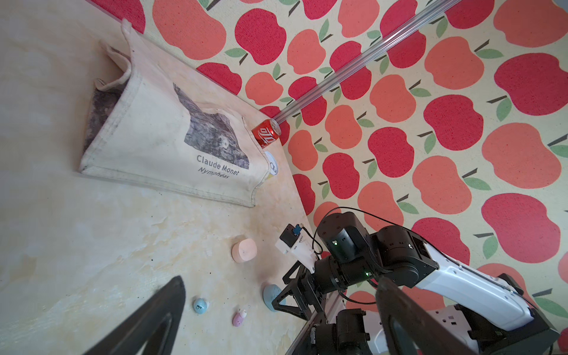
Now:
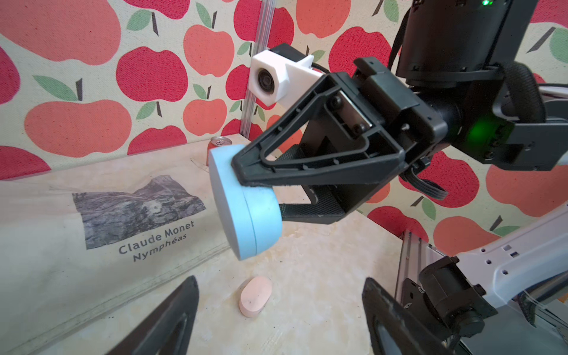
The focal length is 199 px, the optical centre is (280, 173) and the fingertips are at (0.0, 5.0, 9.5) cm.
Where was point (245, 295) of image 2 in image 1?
[242, 245]
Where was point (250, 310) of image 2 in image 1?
[241, 257]
